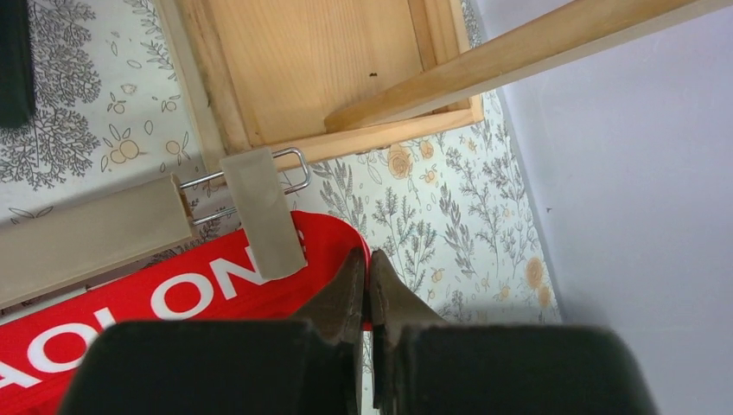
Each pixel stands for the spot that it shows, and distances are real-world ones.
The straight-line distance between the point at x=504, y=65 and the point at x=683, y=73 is 29.5 centimeters.
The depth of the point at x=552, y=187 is 48.8 centimeters.
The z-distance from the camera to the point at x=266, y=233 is 15.5 centimeters.
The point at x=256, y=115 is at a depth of 26.7 centimeters.
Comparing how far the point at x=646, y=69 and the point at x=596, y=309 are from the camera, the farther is the point at x=596, y=309.
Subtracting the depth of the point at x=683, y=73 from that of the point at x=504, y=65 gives -17.5 centimeters.
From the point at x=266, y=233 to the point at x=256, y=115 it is 14.2 centimeters.
